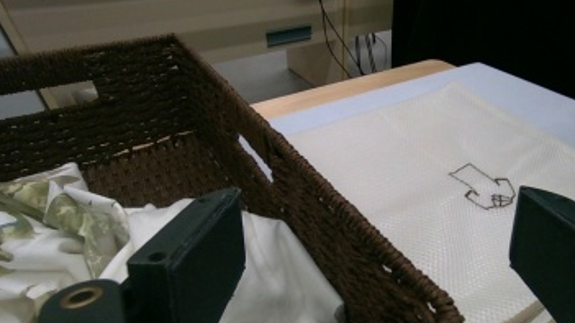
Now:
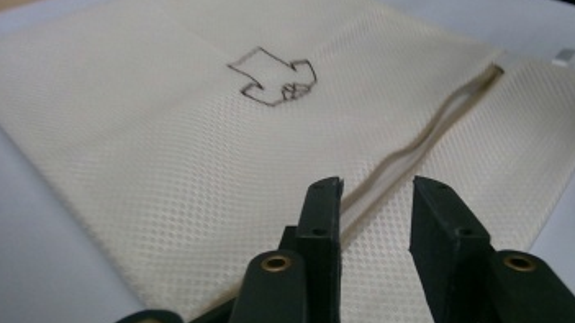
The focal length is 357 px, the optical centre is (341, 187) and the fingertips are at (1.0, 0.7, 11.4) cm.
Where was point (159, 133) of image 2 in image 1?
[415, 215]
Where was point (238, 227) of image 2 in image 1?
[483, 288]
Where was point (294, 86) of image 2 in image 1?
[500, 196]
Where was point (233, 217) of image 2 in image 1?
[478, 280]
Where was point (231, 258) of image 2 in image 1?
[484, 306]
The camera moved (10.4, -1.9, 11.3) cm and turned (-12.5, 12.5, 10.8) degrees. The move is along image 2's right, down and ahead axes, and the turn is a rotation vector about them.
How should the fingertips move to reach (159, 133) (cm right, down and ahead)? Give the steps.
Match in image 1: (415, 215)
Lens distortion: small
Without the rotation = (415, 215) rotated by (12.5, -12.5, -10.8) degrees = (333, 130)
Parallax in x = 333 - 159 = 174 px
Pixels from centre = 333 - 341 = -8 px
Depth = (focal length · move right - pixels from centre · move ahead) / parallax = (357 · 10.4 - (-8) · 11.3) / 174 = (3712.8 - (-90.4)) / 174 = 3803.2 / 174 = 21.9 cm
Right of the camera = (x - centre x) · depth / focal length = (159 - 341) · 21.9 / 357 = -11.2 cm
Down from the camera = (y - centre y) · depth / focal length = (133 - 187) · 21.9 / 357 = -3.3 cm
From the fingertips = (right, down, depth) - fingertips = (-11.2, -3.3, 21.9) - (1.0, 0.7, 11.4) = (-12.2, -4.0, 10.5) cm
Is that point where the fingertips would close? no
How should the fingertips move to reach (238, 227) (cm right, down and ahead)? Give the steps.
Match in image 1: (483, 288)
Lens distortion: small
Without the rotation = (483, 288) rotated by (12.5, -12.5, -10.8) degrees = (404, 186)
Parallax in x = 404 - 238 = 166 px
Pixels from centre = 404 - 341 = 63 px
Depth = (focal length · move right - pixels from centre · move ahead) / parallax = (357 · 10.4 - 63 · 11.3) / 166 = (3712.8 - 711.9) / 166 = 3000.9 / 166 = 18.1 cm
Right of the camera = (x - centre x) · depth / focal length = (238 - 341) · 18.1 / 357 = -5.2 cm
Down from the camera = (y - centre y) · depth / focal length = (227 - 187) · 18.1 / 357 = 2.0 cm
From the fingertips = (right, down, depth) - fingertips = (-5.2, 2.0, 18.1) - (1.0, 0.7, 11.4) = (-6.2, 1.3, 6.7) cm
Is that point where the fingertips would close? no
